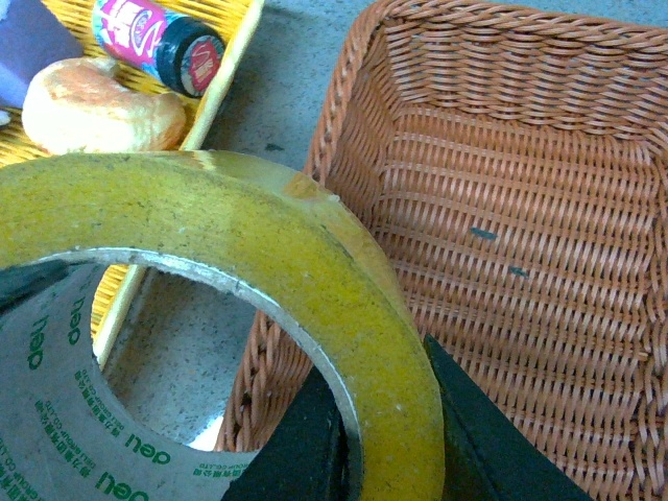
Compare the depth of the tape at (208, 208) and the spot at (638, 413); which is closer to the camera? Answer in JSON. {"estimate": "tape at (208, 208)"}
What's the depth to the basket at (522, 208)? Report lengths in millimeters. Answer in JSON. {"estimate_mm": 257}
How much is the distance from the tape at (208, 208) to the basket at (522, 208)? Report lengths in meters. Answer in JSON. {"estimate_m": 0.237}
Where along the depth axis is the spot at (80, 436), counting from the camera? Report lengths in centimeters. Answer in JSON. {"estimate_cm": 11.1}
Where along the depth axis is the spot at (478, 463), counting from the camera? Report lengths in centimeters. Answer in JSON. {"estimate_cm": 6.2}
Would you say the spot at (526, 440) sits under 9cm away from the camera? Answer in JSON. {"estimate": true}
